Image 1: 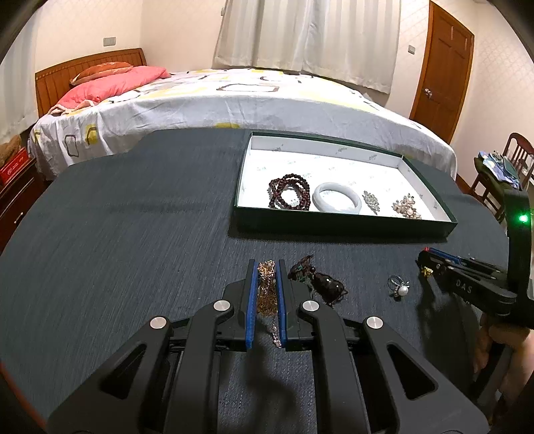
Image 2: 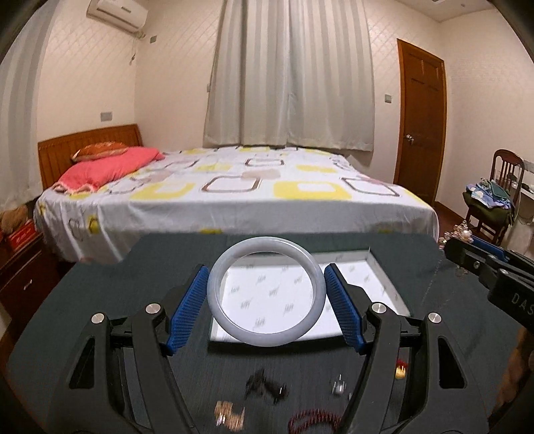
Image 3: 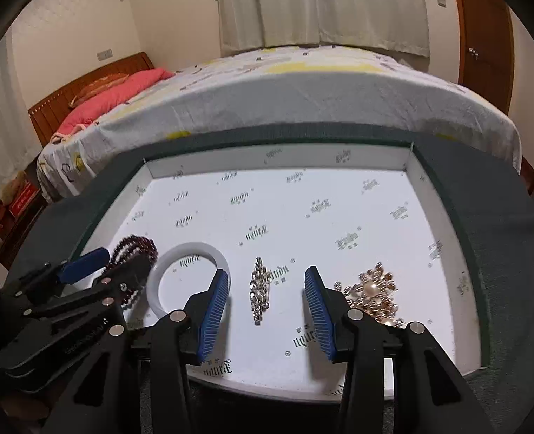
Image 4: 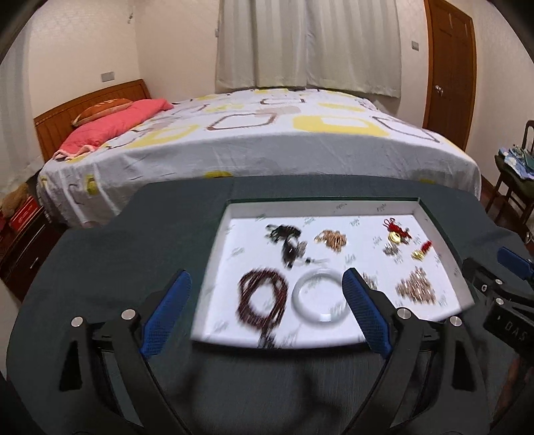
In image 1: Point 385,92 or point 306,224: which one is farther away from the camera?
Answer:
point 385,92
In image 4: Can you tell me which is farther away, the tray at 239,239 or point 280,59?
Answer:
point 280,59
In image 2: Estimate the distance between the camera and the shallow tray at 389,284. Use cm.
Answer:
roughly 34.0 centimeters
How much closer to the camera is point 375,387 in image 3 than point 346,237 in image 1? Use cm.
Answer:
18.5 centimeters
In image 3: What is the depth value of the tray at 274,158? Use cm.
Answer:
roughly 22.3 centimeters
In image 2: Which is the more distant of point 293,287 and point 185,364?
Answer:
point 293,287
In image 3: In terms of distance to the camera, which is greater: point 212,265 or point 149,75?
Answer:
point 149,75
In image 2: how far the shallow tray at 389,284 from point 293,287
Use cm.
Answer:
roughly 19.6 centimeters
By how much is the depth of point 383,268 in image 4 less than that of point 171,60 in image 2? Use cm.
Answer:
129.6 centimeters
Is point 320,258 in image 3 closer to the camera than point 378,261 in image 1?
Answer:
yes
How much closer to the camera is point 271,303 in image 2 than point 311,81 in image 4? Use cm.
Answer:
111.4 centimeters
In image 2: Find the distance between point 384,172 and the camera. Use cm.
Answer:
roughly 200.1 centimeters
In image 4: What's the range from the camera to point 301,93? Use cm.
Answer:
roughly 129.2 centimeters
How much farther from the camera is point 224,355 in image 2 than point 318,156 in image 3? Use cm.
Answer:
3.2 centimeters
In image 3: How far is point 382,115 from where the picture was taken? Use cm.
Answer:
roughly 31.3 centimeters
